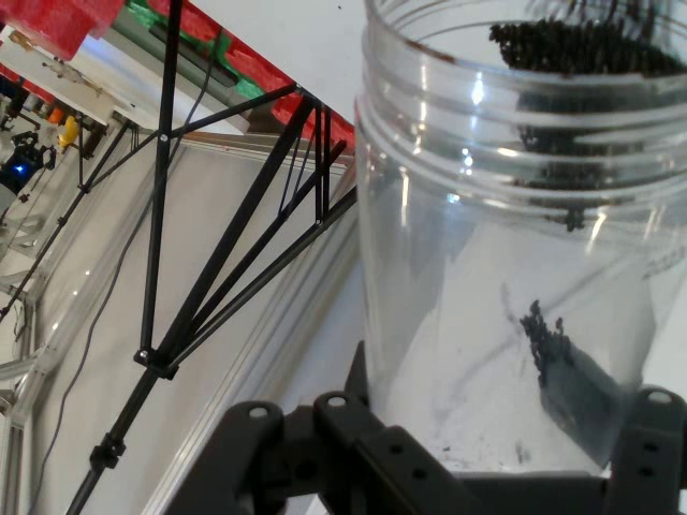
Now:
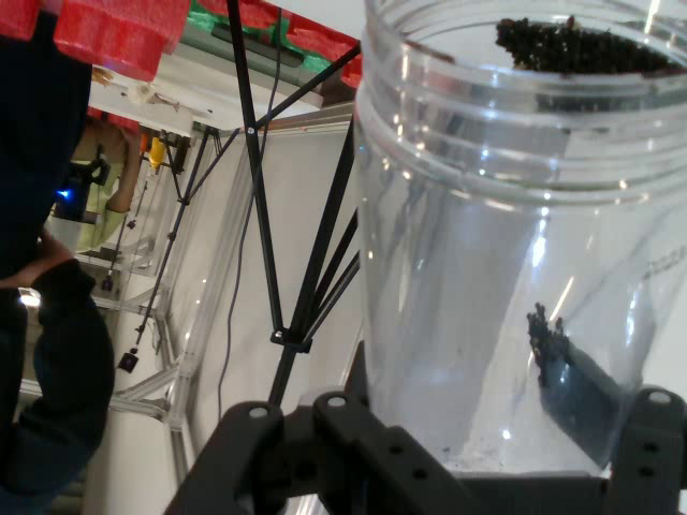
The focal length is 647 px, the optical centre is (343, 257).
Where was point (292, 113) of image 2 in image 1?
[216, 130]
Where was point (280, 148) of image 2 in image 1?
[198, 160]
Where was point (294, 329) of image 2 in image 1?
[162, 352]
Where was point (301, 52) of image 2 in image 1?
[236, 74]
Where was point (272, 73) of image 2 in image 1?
[201, 85]
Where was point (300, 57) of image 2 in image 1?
[234, 78]
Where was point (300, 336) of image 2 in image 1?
[166, 360]
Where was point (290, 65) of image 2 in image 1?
[223, 84]
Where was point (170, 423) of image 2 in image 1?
[12, 418]
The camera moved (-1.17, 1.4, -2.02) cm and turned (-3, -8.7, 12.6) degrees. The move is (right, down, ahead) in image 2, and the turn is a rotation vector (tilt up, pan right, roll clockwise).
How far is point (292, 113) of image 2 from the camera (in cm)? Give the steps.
In image 1: (216, 130)
Lens distortion: small
With the camera's turn undone = (216, 130) rotated by (3, 8.7, -12.6) degrees = (286, 118)
Disparity in x = 286 - 292 = -6 px, too small to triangulate
Estimated depth: about 150.7 cm
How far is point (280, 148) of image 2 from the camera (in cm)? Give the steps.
In image 1: (198, 160)
Lens distortion: small
With the camera's turn undone = (198, 160) rotated by (3, 8.7, -12.6) degrees = (276, 151)
Disparity in x = 276 - 280 = -4 px, too small to triangulate
Estimated depth: about 251.8 cm
